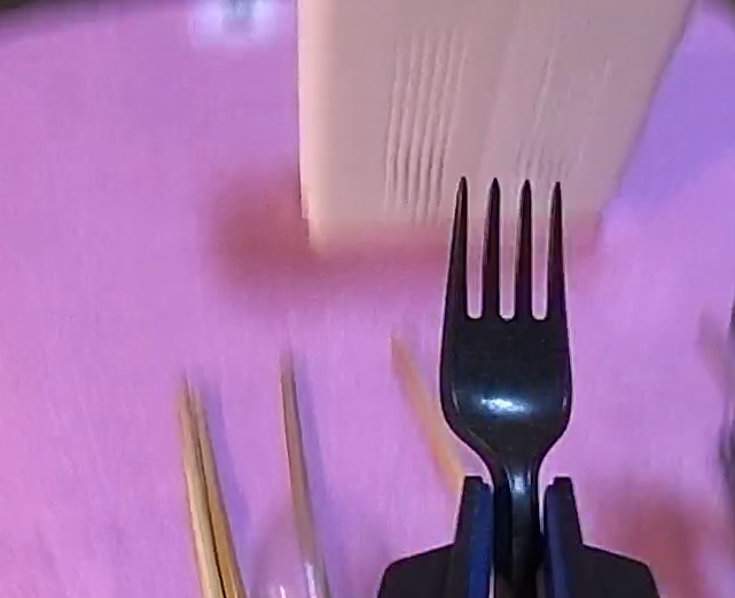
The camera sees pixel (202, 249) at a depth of 29.0 cm.
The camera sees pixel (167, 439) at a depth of 23.5 cm.
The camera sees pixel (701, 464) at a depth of 23.2 cm.
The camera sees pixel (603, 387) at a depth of 25.3 cm.
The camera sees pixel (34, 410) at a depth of 23.9 cm.
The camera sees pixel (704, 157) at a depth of 34.8 cm.
